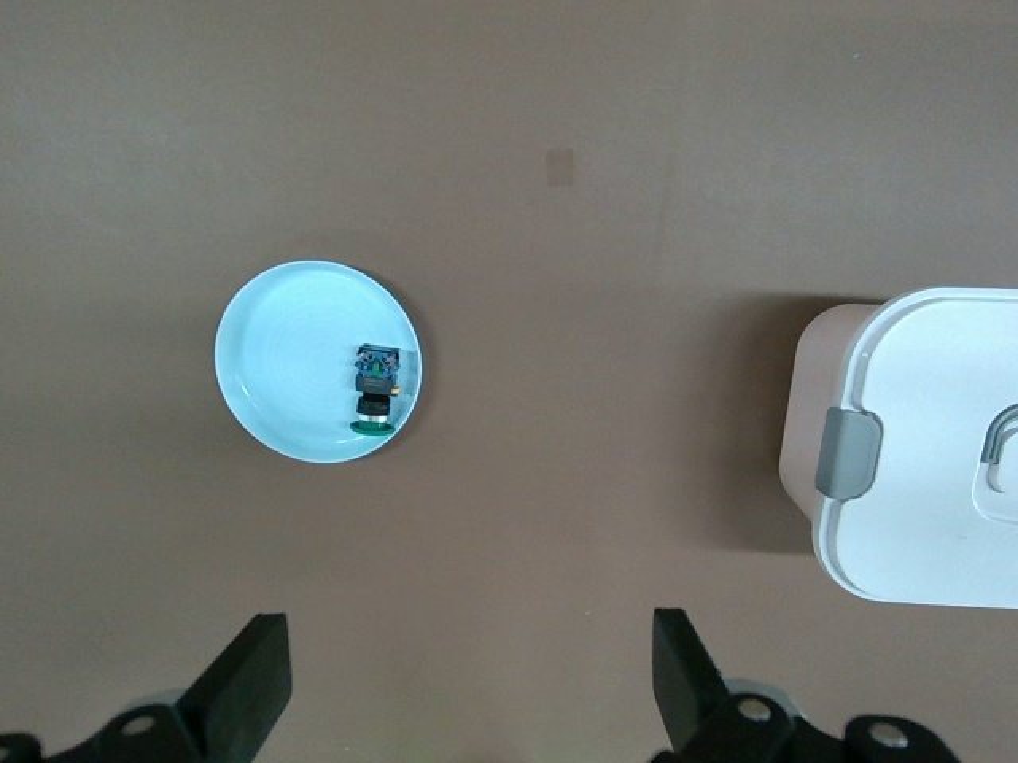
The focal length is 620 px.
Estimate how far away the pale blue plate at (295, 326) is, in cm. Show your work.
Real size ≈ 18.5 cm
Opposite edges: (248, 431), (388, 291)
Size in the image = sqrt((388 - 248)^2 + (431 - 291)^2) = 198 px
Distance = focal length * real size / size in the image = 620 * 18.5 / 198 = 57.9 cm
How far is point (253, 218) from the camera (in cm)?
54.1
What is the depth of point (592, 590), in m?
0.626
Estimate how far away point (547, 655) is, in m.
0.643
